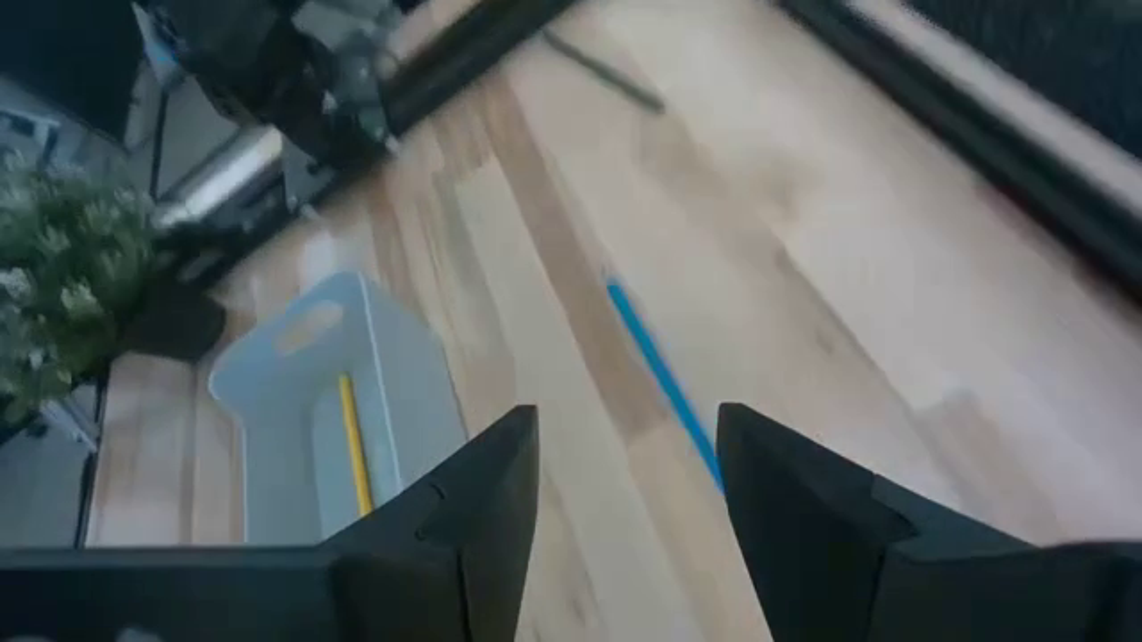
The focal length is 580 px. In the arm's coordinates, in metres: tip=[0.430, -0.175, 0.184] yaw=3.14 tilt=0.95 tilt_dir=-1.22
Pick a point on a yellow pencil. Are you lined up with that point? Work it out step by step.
Yellow pencil: pixel (347, 384)
Spot straight below the gripper: (780, 550)
Gap right in the picture ≈ -0.284 m
Gap up in the picture ≈ 0.131 m
Picture right, in the arm's axes = (cos(yaw), sin(yaw)) = (cos(3.14), sin(3.14)) = (-1.000, 0.002)
Picture up, in the arm's axes = (-sin(yaw), cos(yaw)) = (-0.002, -1.000)
Move = gap right · picture right + gap up · picture up = -0.284 · (-1.000, 0.002) + 0.131 · (-0.002, -1.000) = (0.284, -0.132) m
Target = tip + move = (0.430, -0.175) + (0.284, -0.132) = (0.714, -0.307) m
Distance to move = √(0.284² + (-0.132)²) = 0.313 m
Lined up (within 0.02 m)? 0.313 ≥ 0.02, so no
